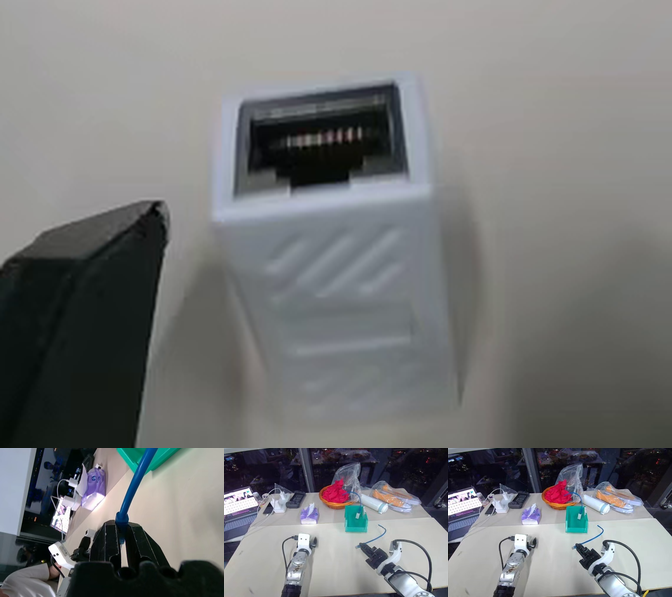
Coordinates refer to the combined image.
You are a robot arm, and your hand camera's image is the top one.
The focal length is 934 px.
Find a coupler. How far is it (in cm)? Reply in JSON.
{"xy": [333, 244], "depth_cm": 8.4}
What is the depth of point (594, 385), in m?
0.095
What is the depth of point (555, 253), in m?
0.108
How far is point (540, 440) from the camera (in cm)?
9.2
